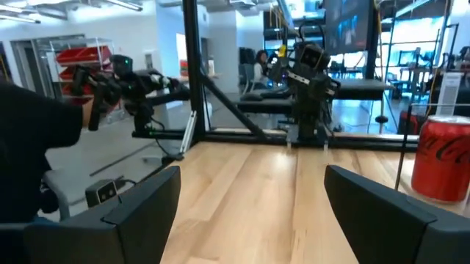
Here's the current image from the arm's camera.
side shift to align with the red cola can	Right 29 cm
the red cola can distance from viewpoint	34 cm
